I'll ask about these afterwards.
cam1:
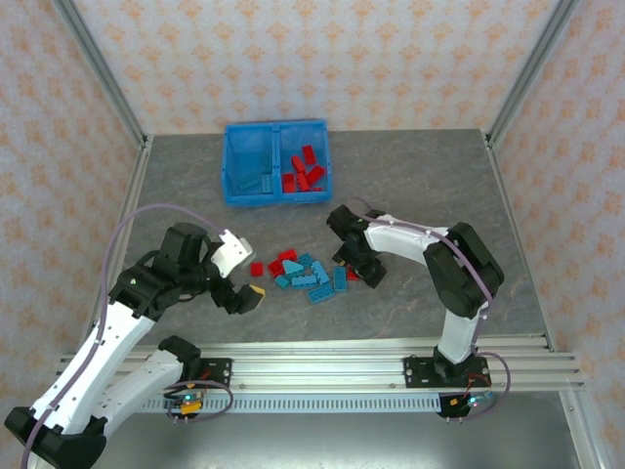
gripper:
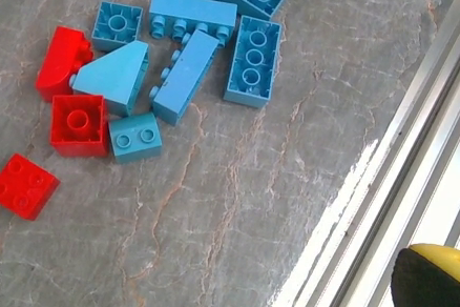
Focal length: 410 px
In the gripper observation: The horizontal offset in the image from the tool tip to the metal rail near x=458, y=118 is 21.3 centimetres to the right.
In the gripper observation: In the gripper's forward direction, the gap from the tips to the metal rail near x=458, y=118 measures 22.9 centimetres.
